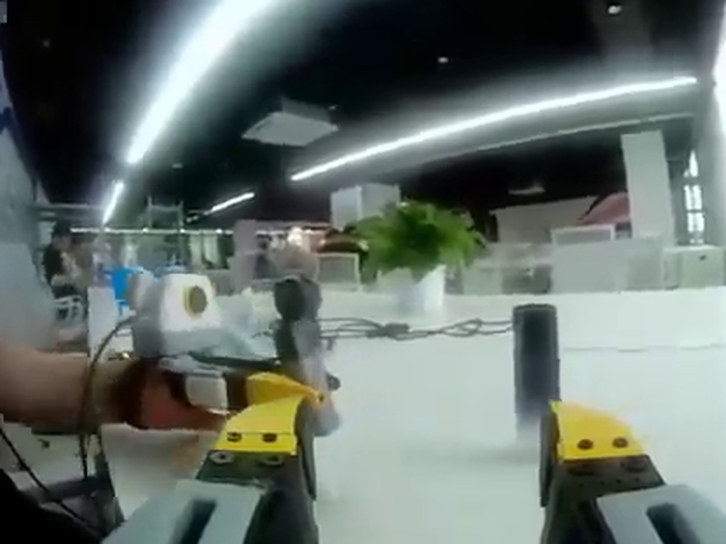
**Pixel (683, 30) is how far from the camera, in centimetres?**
167.0 centimetres

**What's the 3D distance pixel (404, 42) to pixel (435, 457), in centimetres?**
302.6 centimetres

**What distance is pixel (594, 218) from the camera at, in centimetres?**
414.4 centimetres

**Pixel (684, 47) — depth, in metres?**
1.877 metres

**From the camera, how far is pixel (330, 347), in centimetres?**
67.5 centimetres

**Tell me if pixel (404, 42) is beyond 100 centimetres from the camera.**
yes

